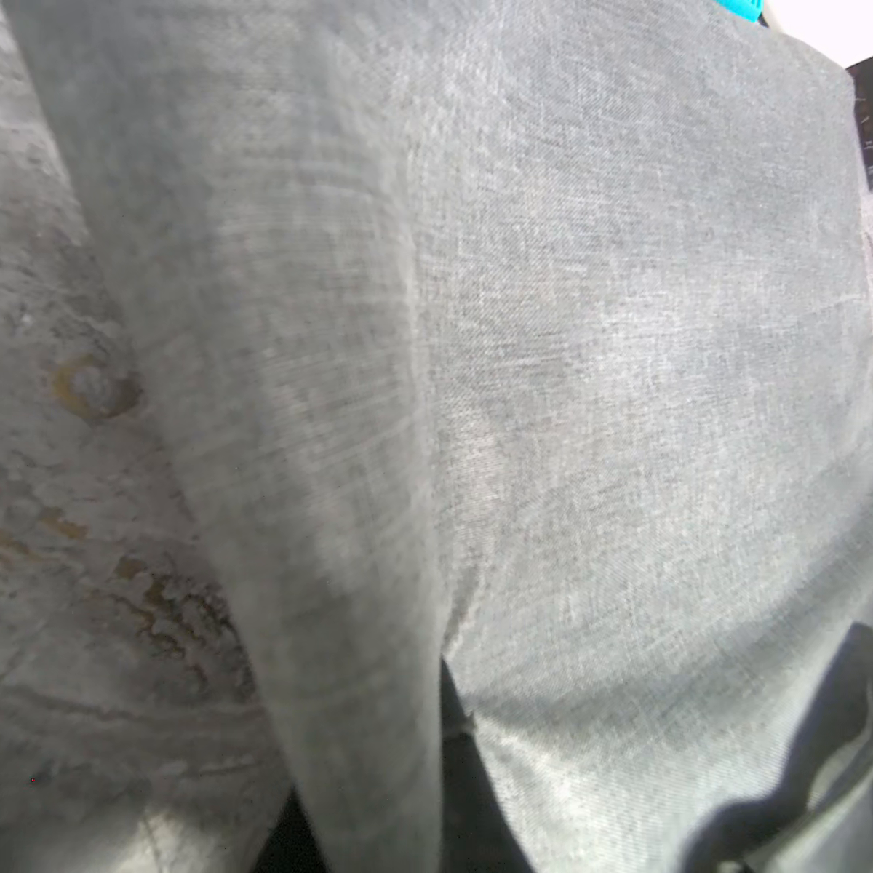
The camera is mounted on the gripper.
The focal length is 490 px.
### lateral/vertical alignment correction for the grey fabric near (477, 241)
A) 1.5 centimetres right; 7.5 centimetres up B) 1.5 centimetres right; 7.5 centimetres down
A

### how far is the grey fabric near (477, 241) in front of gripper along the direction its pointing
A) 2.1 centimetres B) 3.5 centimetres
B

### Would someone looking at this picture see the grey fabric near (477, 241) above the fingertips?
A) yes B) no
A

